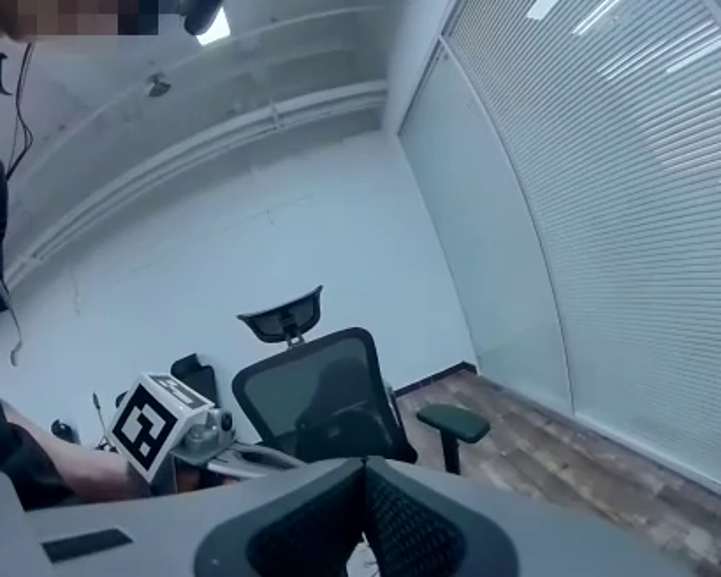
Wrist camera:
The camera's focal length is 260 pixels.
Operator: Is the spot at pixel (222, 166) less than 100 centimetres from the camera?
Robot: no
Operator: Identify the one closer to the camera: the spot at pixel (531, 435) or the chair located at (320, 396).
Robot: the chair located at (320, 396)
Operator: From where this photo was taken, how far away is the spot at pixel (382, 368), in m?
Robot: 2.403 metres
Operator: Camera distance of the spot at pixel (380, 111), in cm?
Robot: 248.0 centimetres
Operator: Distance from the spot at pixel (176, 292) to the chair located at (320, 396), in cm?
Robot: 222.0 centimetres
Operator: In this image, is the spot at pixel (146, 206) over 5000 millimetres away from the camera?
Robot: no
